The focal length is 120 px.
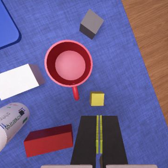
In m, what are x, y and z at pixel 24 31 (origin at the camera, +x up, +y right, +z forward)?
(0.121, -0.131, 0.286)

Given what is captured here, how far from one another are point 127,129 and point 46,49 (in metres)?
0.32

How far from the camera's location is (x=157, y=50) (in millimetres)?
1094

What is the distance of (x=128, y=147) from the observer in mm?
349

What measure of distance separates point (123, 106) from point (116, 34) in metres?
0.20

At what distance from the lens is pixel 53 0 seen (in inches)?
11.10

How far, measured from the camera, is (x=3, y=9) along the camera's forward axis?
0.27 meters

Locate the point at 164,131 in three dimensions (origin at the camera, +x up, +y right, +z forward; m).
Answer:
(-0.161, 0.274, 0.354)

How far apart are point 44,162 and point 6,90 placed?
8.65 inches

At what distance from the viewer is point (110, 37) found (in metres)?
0.30

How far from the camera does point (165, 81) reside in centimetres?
114.5

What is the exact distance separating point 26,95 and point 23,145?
0.13 metres

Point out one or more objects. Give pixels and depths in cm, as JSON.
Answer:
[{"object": "mug", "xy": [68, 64], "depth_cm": 29.9}, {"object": "block", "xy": [16, 80], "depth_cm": 24.1}]

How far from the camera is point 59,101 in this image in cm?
31.2

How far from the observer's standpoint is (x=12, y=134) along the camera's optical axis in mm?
229
